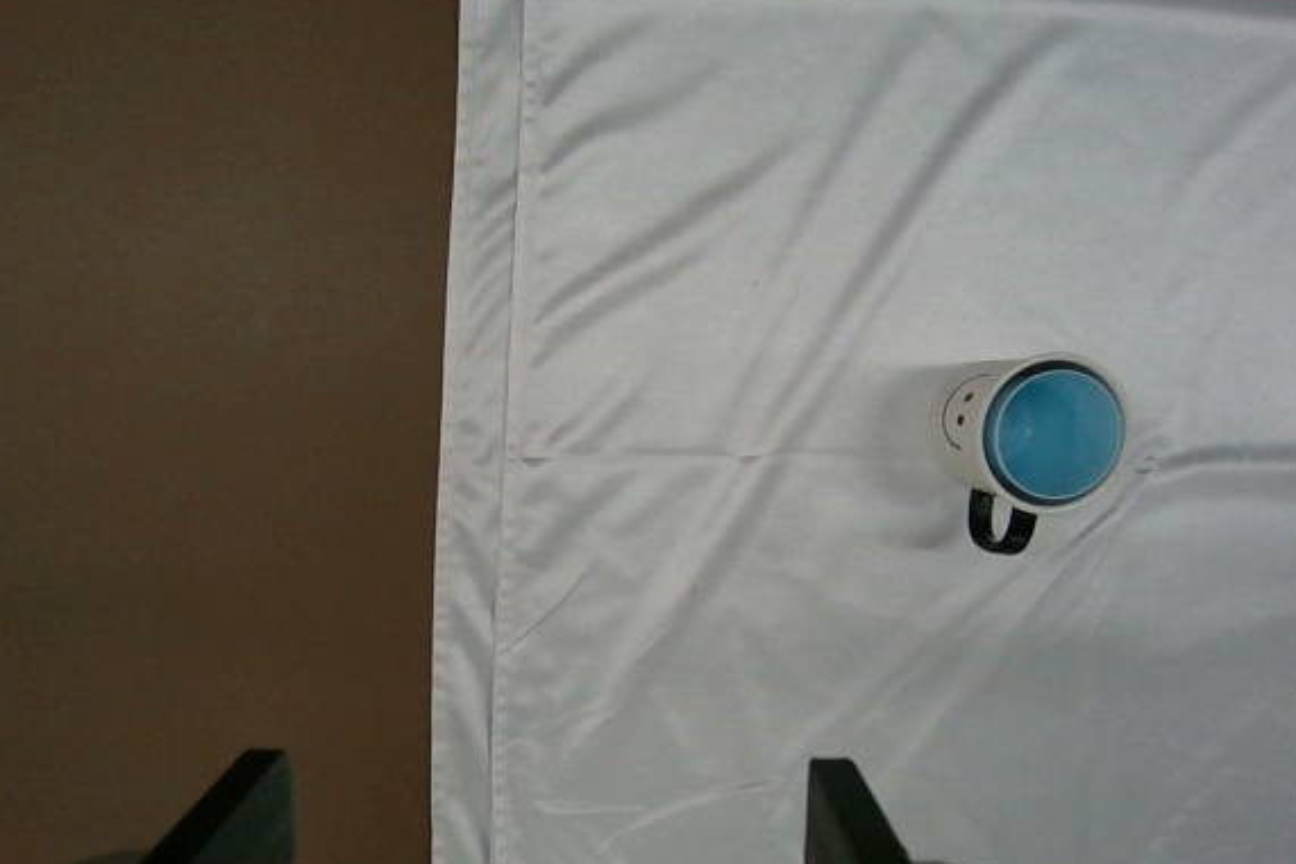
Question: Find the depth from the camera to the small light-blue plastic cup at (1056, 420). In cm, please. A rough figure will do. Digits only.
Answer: 52

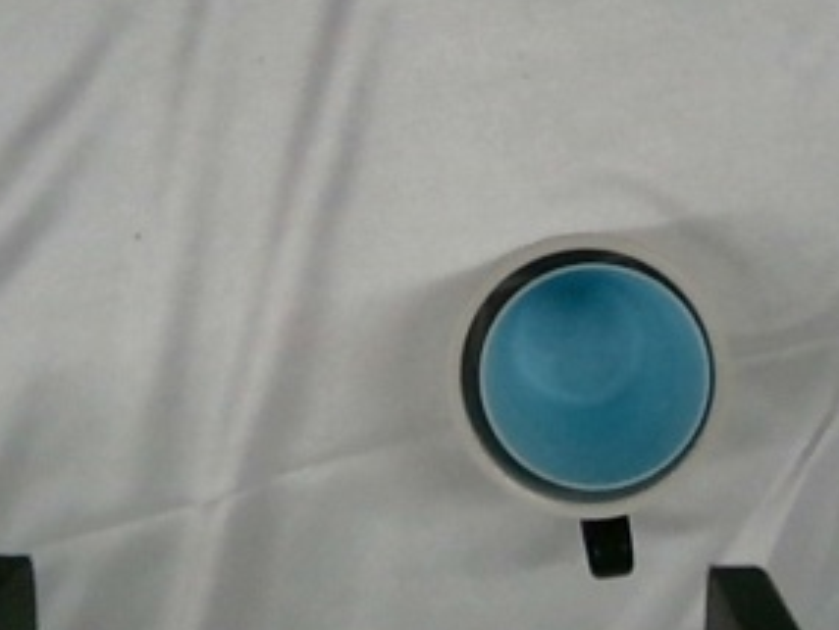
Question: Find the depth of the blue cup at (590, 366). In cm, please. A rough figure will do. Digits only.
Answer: 39

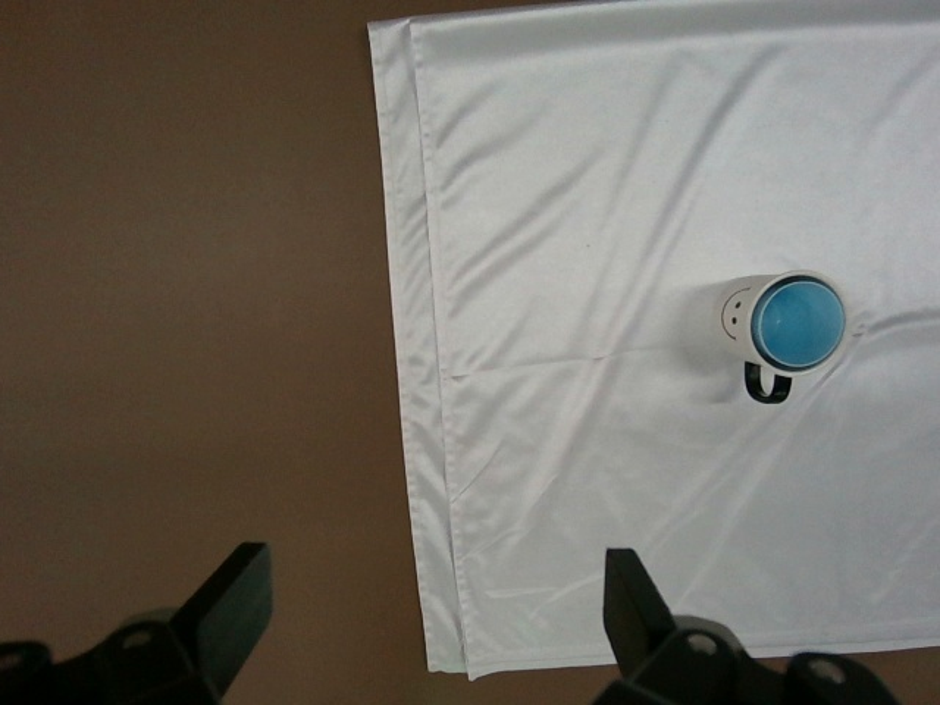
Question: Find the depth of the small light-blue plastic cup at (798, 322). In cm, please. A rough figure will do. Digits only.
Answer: 51

